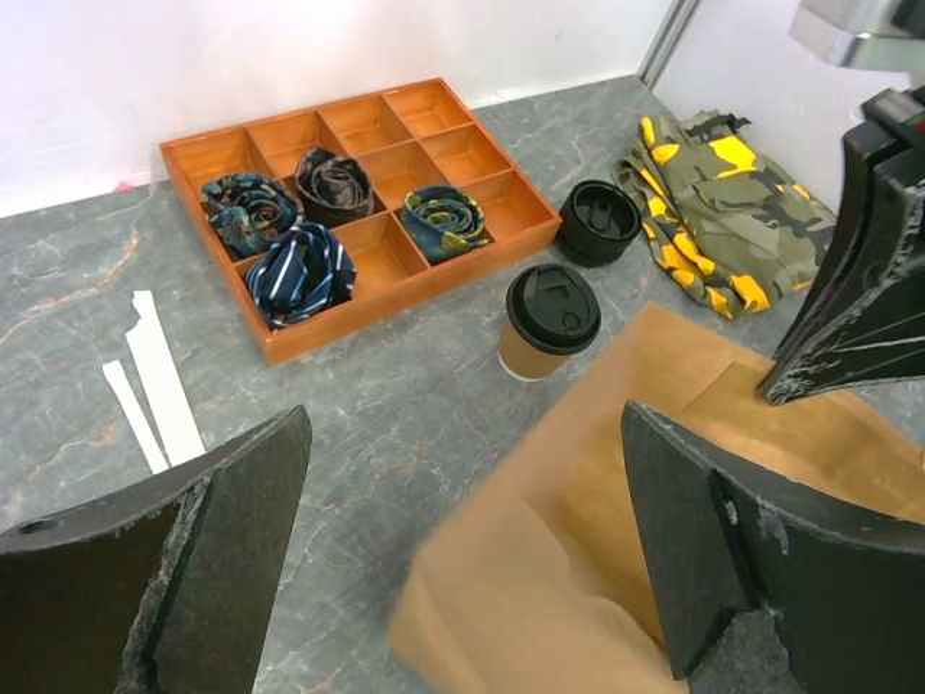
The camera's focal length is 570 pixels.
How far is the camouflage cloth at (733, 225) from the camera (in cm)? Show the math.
True span ~ 29.4 cm
Endpoints: (640, 123), (792, 291)
Apparent span = sqrt((792 - 640)**2 + (291 - 123)**2) = 227 px
Depth = focal length * true span / apparent span = 570 * 29.4 / 227 = 73.8 cm
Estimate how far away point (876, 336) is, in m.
0.231
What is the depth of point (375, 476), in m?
0.499
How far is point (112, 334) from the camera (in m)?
0.512
